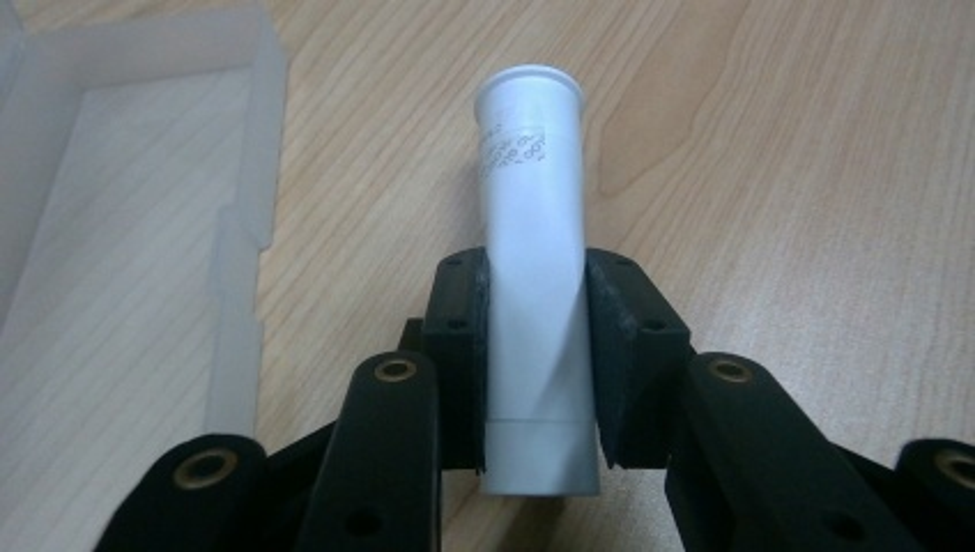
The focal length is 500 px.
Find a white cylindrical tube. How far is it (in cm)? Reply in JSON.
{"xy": [539, 428], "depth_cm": 8.5}
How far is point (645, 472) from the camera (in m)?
0.10
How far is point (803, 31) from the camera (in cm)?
15.6
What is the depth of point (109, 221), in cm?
14.0
